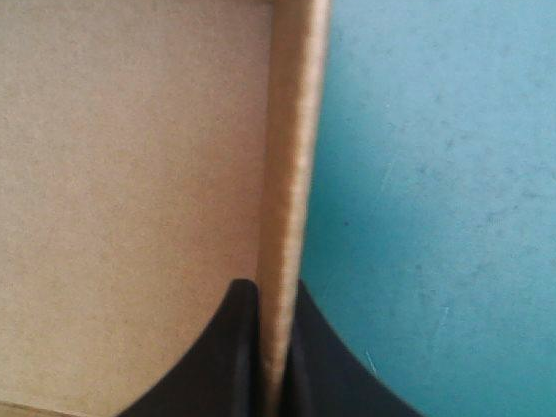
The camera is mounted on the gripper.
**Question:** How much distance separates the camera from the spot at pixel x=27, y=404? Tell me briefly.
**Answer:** Looks like 20.4 centimeters.

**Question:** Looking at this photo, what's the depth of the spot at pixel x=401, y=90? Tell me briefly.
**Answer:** Maybe 18.3 centimeters.

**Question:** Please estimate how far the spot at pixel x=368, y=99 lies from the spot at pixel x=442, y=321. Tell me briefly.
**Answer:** Estimated: 8.9 centimeters.

